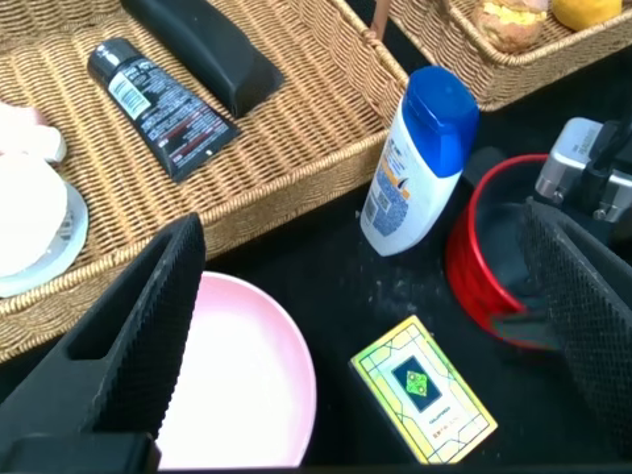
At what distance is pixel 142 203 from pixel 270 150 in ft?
0.395

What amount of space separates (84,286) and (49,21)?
0.302 m

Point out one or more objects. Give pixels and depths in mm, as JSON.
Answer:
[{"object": "yellow card box", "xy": [424, 389], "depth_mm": 304}, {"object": "blue cap", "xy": [443, 116], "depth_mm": 219}]

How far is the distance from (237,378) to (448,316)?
0.172 metres

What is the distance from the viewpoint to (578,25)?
1.595 feet

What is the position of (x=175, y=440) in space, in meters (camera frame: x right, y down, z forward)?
(-0.095, 0.138, 0.289)

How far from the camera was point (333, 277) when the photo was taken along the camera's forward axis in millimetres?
352

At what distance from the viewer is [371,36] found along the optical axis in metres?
0.378

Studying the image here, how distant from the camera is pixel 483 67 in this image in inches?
16.01

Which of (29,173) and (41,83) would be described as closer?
(29,173)

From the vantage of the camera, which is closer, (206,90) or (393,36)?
(206,90)

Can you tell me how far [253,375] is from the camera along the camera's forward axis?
30.6 centimetres

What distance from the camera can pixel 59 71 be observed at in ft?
1.351

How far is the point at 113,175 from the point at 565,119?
17.88 inches

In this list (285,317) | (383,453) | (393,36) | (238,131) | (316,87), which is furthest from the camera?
(393,36)

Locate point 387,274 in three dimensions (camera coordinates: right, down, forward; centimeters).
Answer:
(6.1, 3.2, 35.7)

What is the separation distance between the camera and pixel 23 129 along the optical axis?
13.83 inches

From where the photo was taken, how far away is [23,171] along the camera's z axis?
324 millimetres
